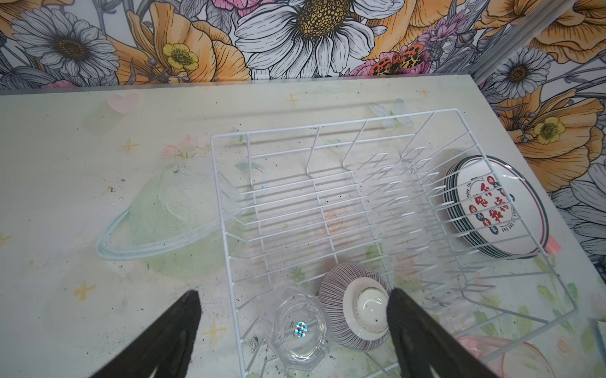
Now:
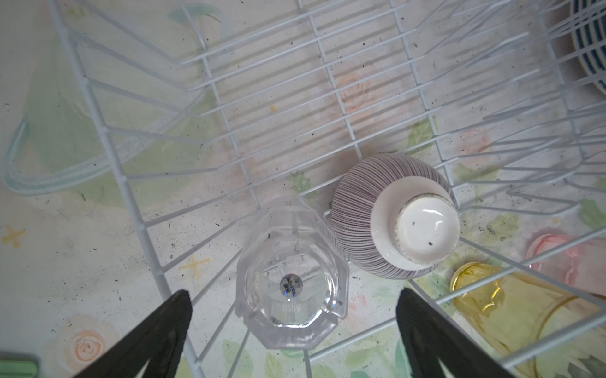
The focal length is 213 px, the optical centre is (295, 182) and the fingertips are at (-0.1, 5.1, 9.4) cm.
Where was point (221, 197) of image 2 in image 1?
[244, 279]
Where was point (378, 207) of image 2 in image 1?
[347, 293]
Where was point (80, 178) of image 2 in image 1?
[151, 253]
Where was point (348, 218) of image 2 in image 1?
[329, 300]
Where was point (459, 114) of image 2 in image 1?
[394, 244]
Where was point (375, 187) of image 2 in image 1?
[345, 281]
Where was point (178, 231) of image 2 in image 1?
[208, 301]
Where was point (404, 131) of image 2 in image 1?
[363, 250]
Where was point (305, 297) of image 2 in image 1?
[308, 338]
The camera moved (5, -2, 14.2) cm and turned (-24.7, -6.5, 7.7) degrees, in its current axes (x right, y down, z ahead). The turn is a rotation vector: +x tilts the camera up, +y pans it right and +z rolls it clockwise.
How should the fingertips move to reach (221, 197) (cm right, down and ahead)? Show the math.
Match in image 1: (244, 279)
Lens distortion: small
With the camera's turn undone = (244, 279) rotated by (24.7, 6.5, -7.7) degrees = (279, 184)
Parallax in x = 279 - 221 = 58 px
Pixels from centre = 279 - 295 = -16 px
Depth = (focal length * move right - pixels from centre * move ahead) / parallax = (213 * 5 - (-16) * 14.2) / 58 = (1065 - (-227.2)) / 58 = 1292.2 / 58 = 22.3 cm
Right of the camera = (x - centre x) * depth / focal length = (221 - 295) * 22.3 / 213 = -7.7 cm
Down from the camera = (y - centre y) * depth / focal length = (197 - 182) * 22.3 / 213 = 1.6 cm
From the fingertips = (right, down, depth) - fingertips = (-7.7, 1.6, 22.3) - (-0.1, 5.1, 9.4) = (-7.6, -3.5, 12.9) cm
Between the fingers? no
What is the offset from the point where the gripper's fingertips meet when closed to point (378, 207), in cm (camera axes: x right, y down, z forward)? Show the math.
Match in image 1: (347, 293)
Lens distortion: small, but non-square pixels can throw off triangulation
Depth ≈ 16.4 cm
Right of the camera = (x - centre x) * depth / focal length = (378 - 295) * 16.4 / 213 = 6.4 cm
Down from the camera = (y - centre y) * depth / focal length = (207 - 182) * 16.4 / 213 = 1.9 cm
From the fingertips = (right, down, depth) - fingertips = (6.4, 1.9, 16.4) - (-0.1, 5.1, 9.4) = (6.5, -3.2, 7.0) cm
Between the fingers? no
